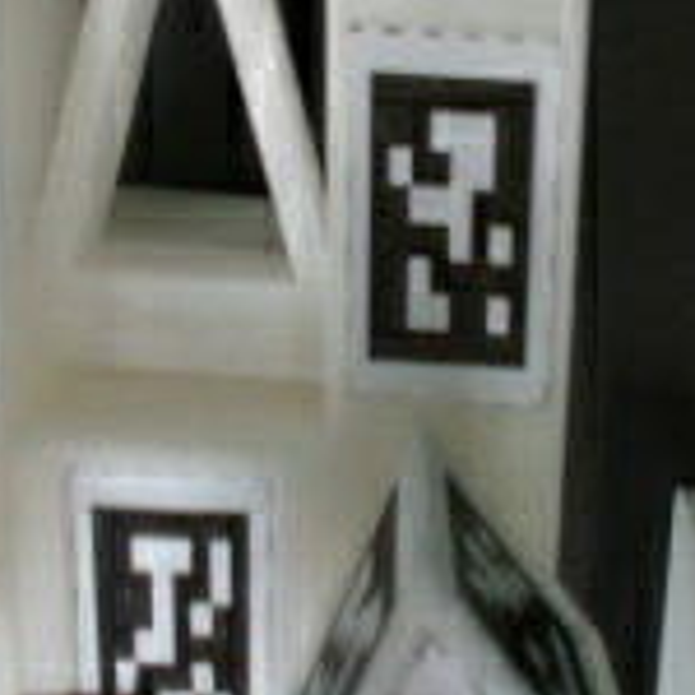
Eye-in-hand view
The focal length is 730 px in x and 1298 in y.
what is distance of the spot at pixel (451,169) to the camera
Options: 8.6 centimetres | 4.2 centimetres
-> 8.6 centimetres
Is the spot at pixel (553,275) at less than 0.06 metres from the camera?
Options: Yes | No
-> No
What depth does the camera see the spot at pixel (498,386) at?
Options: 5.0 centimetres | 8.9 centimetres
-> 8.9 centimetres
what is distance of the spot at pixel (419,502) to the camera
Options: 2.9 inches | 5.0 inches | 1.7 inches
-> 2.9 inches
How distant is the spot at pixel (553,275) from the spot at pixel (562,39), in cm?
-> 1.6 centimetres
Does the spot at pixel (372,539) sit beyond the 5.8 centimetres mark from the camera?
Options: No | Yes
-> Yes
